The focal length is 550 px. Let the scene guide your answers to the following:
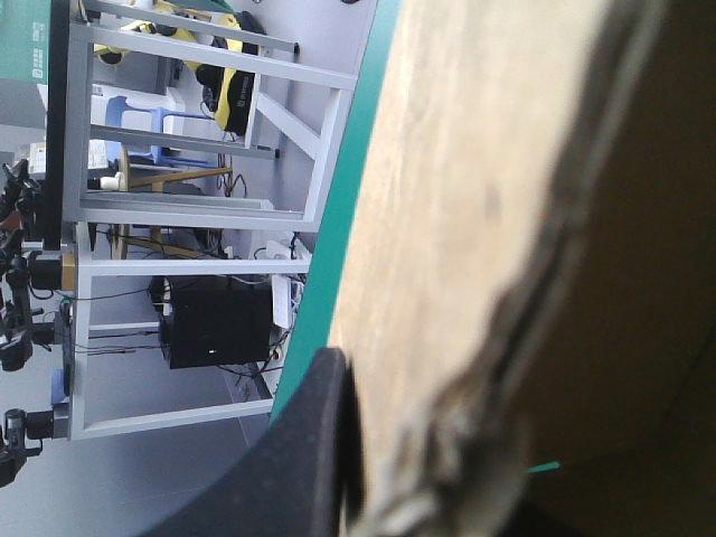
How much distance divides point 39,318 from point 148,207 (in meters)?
0.975

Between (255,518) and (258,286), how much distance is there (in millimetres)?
2881

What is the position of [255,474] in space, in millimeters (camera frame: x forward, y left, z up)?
(71, 12, -30)

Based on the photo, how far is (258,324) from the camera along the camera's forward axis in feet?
9.712

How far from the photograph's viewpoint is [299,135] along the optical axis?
3.052m

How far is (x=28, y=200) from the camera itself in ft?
7.707

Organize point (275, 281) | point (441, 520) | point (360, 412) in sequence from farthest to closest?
point (275, 281) → point (360, 412) → point (441, 520)

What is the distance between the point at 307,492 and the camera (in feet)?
0.217

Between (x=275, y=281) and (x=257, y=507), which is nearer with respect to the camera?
(x=257, y=507)

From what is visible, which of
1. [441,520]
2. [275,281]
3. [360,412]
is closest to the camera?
[441,520]

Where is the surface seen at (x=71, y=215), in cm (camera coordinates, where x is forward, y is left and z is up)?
(203.2, 103.0, 9.3)

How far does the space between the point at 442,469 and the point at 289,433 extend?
2.3cm

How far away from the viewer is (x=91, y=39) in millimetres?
1825

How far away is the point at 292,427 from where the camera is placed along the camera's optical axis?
0.083m

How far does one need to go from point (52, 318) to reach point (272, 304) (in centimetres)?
107.7

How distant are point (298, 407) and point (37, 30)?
2.364 m

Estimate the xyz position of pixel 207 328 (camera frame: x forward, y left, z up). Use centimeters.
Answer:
(282.8, 74.7, -44.8)

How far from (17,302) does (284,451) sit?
2446mm

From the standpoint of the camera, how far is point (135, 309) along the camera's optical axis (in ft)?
10.175

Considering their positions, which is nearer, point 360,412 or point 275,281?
point 360,412

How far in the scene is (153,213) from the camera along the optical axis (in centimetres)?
225.6

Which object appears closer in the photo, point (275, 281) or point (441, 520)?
point (441, 520)

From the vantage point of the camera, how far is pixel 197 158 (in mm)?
4937
